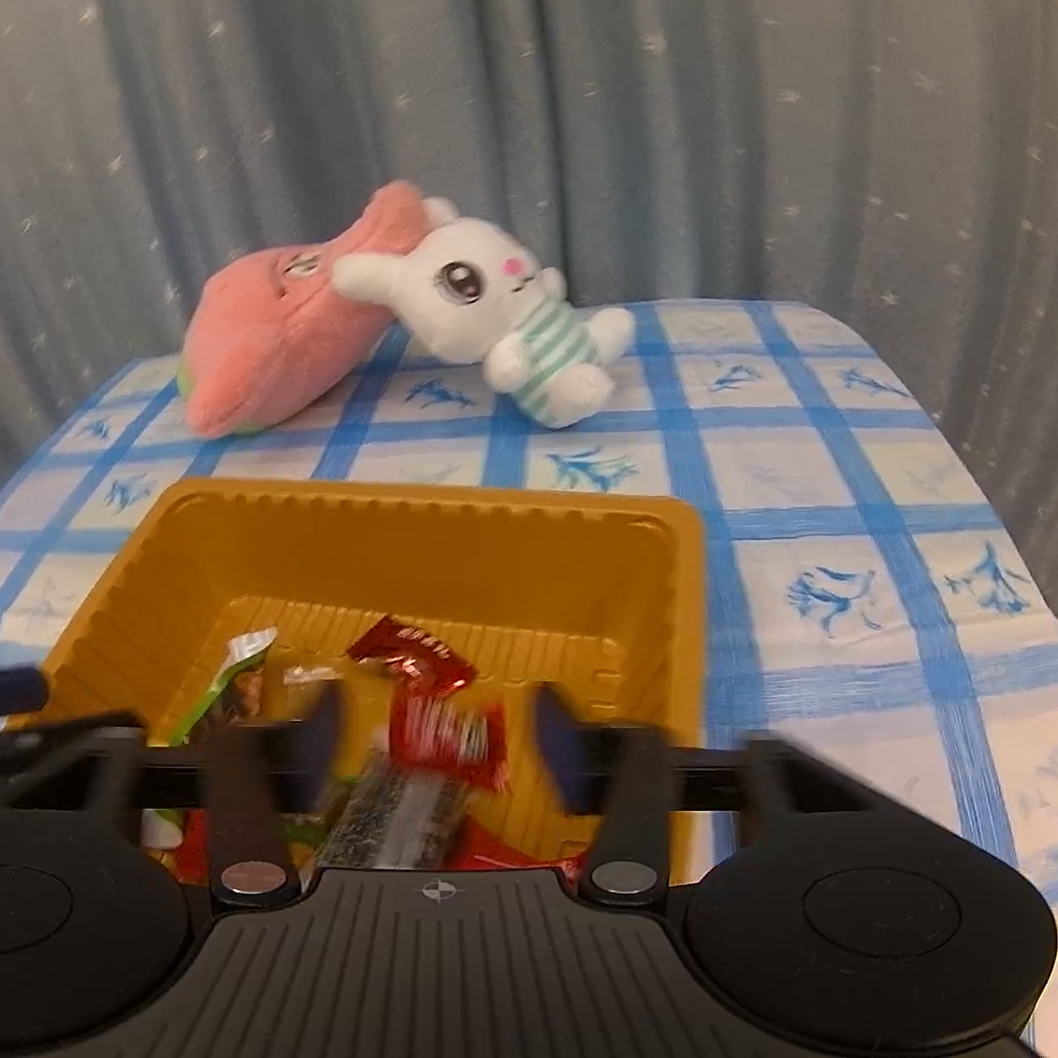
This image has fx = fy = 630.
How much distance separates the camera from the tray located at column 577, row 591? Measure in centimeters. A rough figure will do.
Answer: 28 cm.
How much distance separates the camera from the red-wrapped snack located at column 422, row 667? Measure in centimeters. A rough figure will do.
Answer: 28 cm.
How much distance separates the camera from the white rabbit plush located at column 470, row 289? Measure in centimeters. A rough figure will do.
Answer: 36 cm.
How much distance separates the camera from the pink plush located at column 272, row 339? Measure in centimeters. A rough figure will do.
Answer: 41 cm.
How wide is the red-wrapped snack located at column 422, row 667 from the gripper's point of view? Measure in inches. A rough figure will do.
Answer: 1 in.
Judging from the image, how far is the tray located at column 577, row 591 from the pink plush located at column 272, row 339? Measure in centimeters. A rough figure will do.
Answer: 28 cm.
